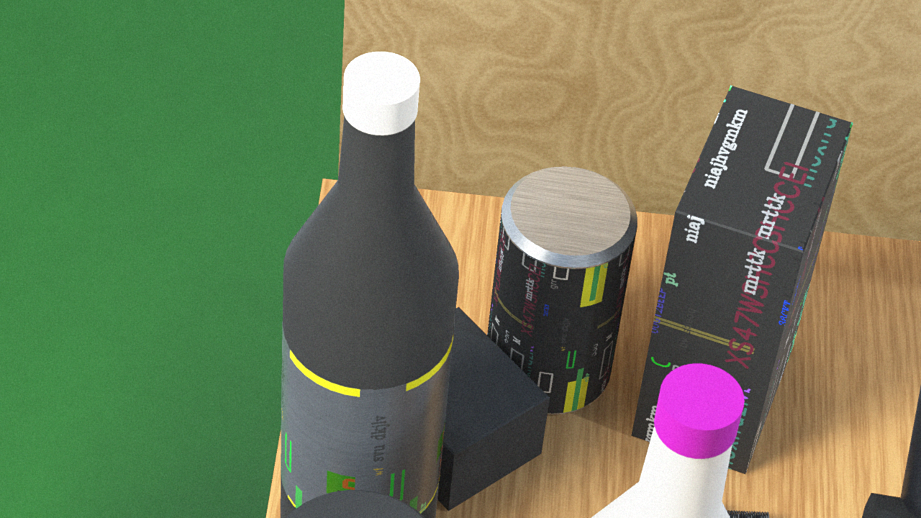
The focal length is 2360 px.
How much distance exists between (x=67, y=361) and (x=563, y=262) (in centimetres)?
105.6

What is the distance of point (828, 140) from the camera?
1113mm

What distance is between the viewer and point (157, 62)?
235.0 cm

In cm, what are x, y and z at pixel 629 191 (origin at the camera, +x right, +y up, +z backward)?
(11.4, 4.6, -159.6)

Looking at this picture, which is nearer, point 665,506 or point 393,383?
point 665,506

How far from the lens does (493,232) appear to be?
1.29 m

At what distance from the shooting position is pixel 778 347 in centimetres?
111.6

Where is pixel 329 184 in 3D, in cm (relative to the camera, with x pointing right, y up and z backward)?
(-7.3, 4.1, -130.7)

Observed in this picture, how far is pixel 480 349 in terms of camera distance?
46.23 inches

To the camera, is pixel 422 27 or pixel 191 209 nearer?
pixel 422 27

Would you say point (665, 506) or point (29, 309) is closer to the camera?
point (665, 506)

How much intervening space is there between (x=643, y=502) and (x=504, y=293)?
29.6 cm

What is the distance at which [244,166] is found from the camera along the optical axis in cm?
226.4

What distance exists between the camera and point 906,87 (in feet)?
4.93

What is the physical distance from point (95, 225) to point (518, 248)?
113.7 cm

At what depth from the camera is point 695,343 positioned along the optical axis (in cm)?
113.6

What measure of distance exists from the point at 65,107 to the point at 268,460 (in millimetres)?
470

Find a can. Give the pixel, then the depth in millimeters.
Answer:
[563, 280], 1127 millimeters
